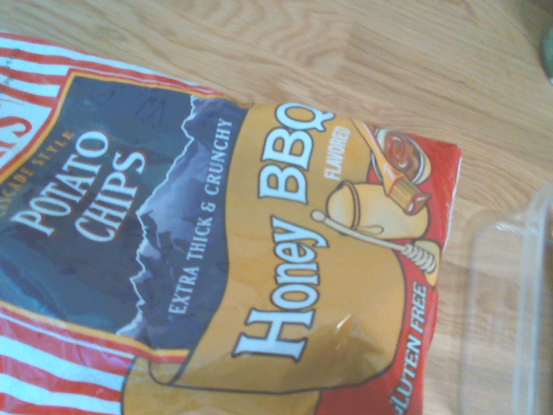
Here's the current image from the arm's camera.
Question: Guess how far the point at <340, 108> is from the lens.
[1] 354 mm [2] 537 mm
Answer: [1] 354 mm

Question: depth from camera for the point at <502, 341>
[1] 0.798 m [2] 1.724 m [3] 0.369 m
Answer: [3] 0.369 m

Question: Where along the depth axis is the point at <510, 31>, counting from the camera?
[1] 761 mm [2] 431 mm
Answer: [2] 431 mm

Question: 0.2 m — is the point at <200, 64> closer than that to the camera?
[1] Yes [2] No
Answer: [2] No

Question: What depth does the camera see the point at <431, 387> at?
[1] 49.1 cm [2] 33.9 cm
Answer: [2] 33.9 cm

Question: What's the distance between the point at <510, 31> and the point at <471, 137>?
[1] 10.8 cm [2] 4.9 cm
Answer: [1] 10.8 cm

